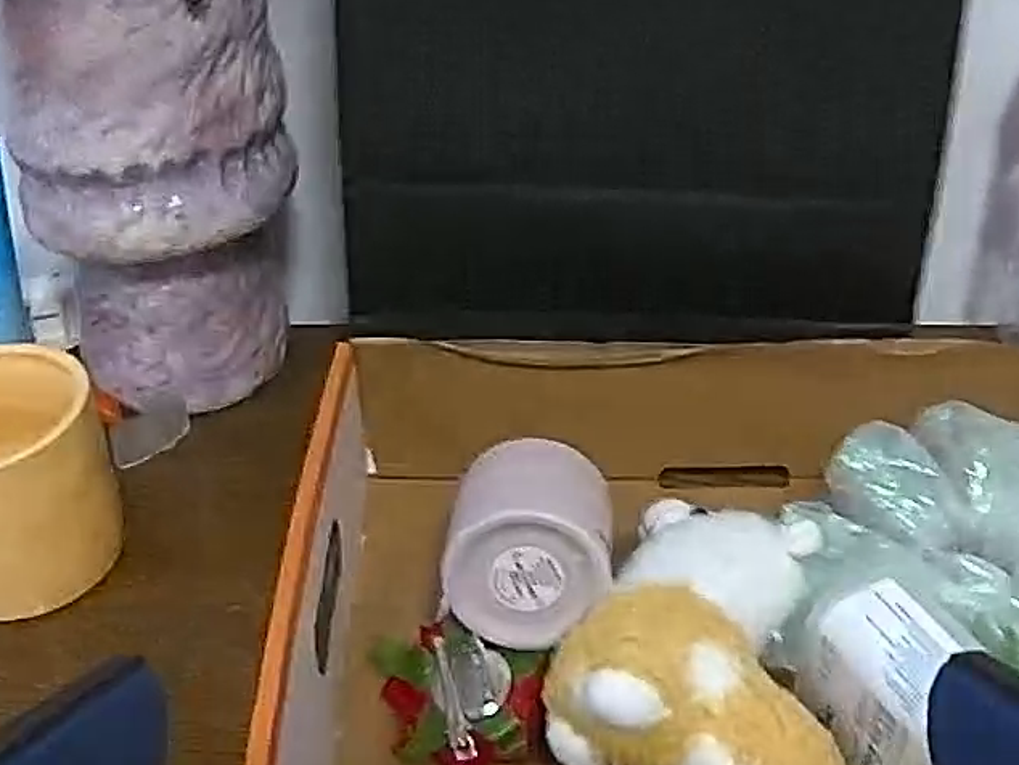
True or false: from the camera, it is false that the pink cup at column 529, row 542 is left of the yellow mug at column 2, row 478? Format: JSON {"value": "true"}
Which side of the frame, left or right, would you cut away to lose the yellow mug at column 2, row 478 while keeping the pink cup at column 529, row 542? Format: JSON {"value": "left"}
